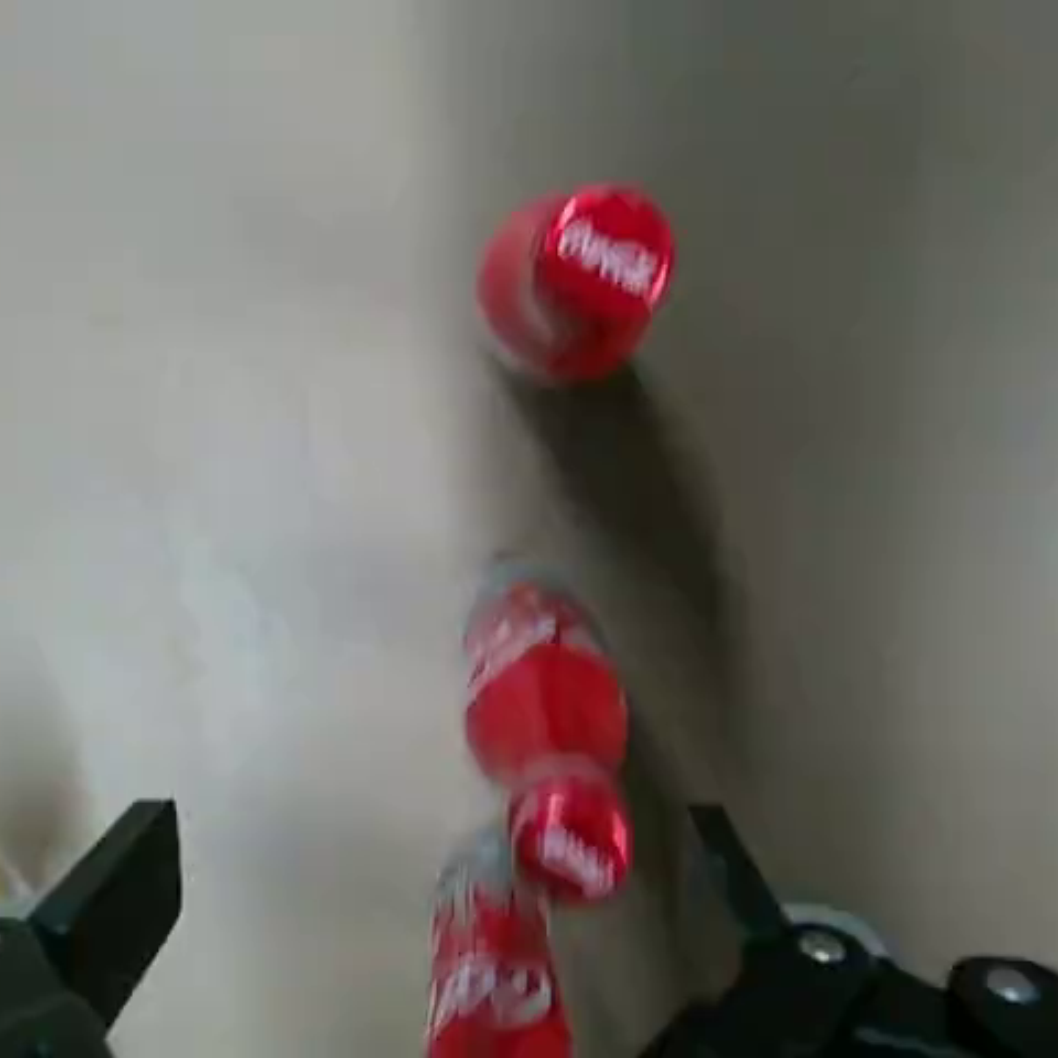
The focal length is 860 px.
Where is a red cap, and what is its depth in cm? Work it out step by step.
Pixel: (605, 247)
Endpoints: (573, 312), (645, 196)
Span in pixels = √((645 − 573)² + (312 − 196)²) = 137 px
Physical span ≈ 2.8 cm
Depth = focal length × physical span / span in pixels = 860 × 2.8 / 137 = 17.6 cm
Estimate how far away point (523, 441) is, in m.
0.362
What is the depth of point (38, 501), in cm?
36.7
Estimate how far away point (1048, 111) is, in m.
0.334
